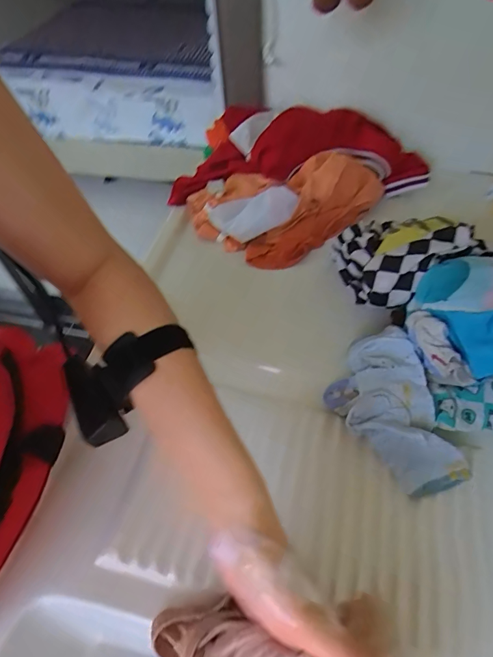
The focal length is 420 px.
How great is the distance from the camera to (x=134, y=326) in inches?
11.89

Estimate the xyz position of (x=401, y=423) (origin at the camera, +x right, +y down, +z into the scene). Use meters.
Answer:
(0.147, 0.090, 0.397)

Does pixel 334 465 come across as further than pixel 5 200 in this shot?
Yes

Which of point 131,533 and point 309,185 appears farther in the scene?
point 309,185

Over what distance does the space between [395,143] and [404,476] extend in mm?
556

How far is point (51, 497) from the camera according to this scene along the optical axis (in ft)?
1.261

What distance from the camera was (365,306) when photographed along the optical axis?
0.546 metres

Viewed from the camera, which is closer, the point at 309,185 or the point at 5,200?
the point at 5,200

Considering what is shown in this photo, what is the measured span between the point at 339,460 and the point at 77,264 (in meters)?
0.323

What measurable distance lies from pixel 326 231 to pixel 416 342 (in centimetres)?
27.6

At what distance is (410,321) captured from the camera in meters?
0.431

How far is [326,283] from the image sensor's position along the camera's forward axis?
1.916ft

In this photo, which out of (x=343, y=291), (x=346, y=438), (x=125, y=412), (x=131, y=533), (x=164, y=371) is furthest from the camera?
(x=343, y=291)

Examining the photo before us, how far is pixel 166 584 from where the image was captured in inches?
14.01

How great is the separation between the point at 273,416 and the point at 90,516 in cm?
20.8

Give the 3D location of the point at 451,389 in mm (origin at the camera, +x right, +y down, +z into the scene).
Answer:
(211, 63, 431)

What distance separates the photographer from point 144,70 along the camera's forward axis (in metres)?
2.432

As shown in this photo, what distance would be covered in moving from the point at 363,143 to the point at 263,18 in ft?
0.775

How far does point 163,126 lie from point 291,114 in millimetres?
1857

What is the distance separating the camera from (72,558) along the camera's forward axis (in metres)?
0.365

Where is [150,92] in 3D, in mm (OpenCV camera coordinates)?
(-521, -1284, 2275)

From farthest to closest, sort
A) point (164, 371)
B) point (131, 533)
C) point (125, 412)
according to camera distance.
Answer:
point (131, 533) > point (125, 412) > point (164, 371)

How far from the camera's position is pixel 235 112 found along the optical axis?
726 mm
